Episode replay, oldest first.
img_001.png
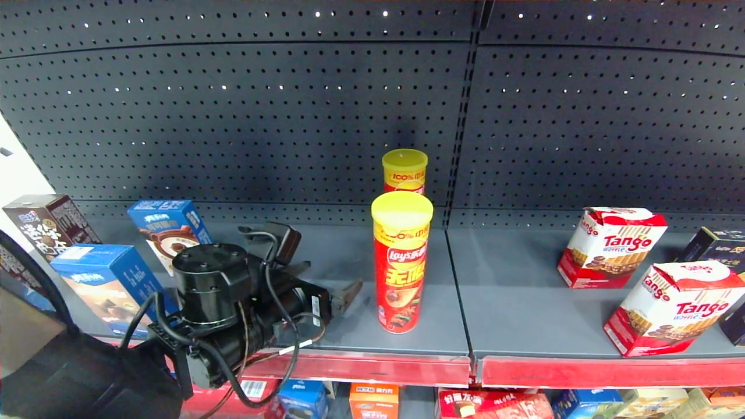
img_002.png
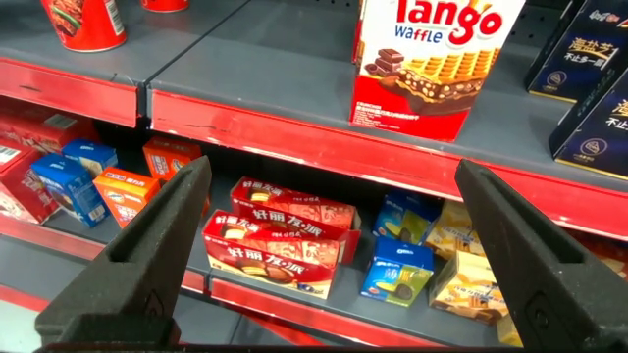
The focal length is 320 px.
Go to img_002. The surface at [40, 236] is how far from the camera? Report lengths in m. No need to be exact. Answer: 0.67
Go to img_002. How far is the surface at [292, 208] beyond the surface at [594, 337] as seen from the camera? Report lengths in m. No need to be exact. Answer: 0.53
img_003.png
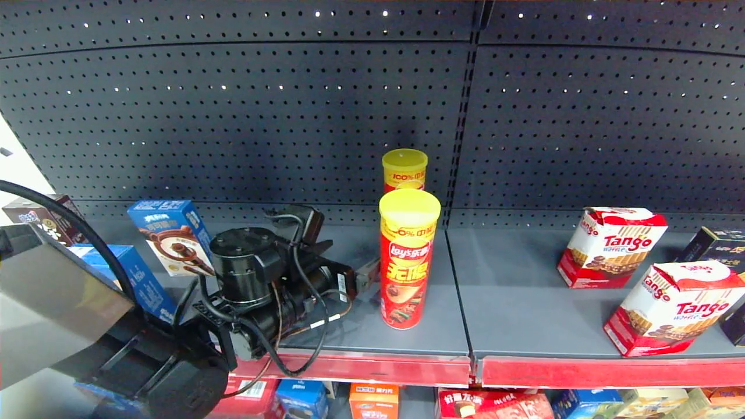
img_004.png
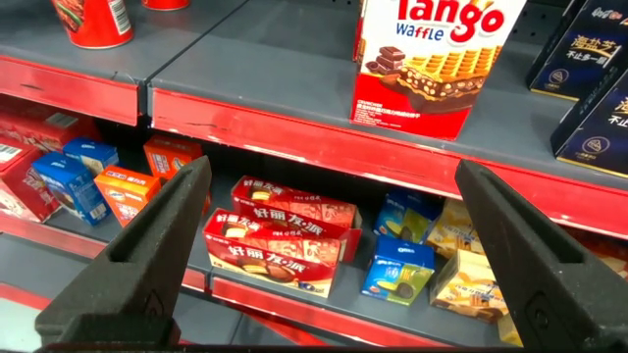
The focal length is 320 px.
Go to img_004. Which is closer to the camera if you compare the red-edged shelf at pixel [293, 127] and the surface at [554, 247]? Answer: surface at [554, 247]
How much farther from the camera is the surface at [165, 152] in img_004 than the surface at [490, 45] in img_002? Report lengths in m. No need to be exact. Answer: 0.35
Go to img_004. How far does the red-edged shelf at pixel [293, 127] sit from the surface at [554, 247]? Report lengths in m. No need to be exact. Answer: 0.24
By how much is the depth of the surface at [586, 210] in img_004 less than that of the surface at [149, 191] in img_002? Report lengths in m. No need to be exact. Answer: 0.24
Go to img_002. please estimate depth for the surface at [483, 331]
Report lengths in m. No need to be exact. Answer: 0.63
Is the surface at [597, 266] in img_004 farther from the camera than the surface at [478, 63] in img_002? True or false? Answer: false
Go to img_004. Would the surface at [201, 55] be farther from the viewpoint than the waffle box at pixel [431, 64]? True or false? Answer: true
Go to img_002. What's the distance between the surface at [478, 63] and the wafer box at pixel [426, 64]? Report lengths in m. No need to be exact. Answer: 0.04
